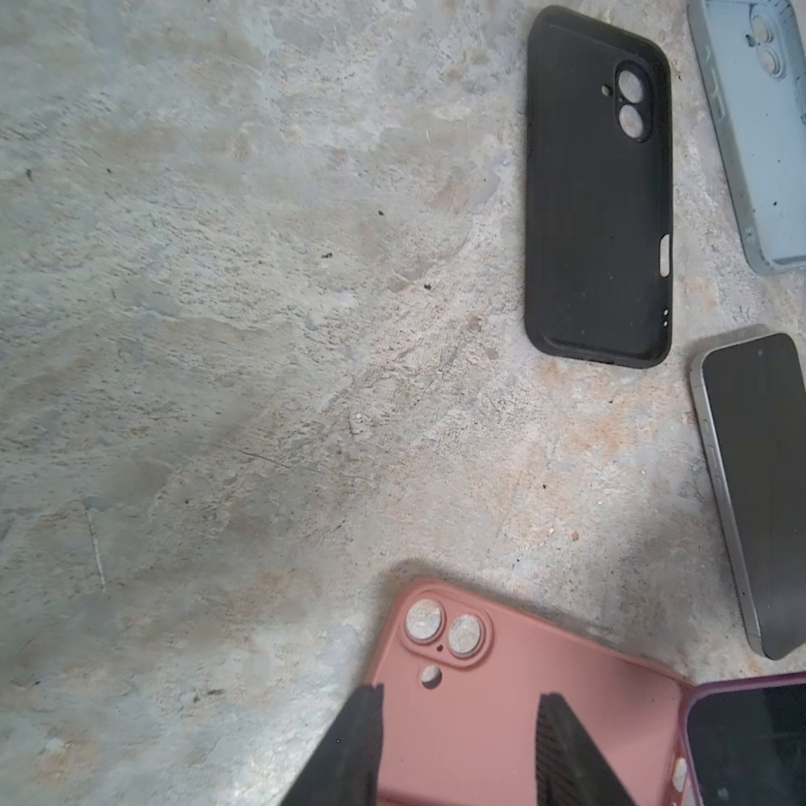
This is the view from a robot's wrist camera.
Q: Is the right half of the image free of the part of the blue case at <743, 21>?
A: no
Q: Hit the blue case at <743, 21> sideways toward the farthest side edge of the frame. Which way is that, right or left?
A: left
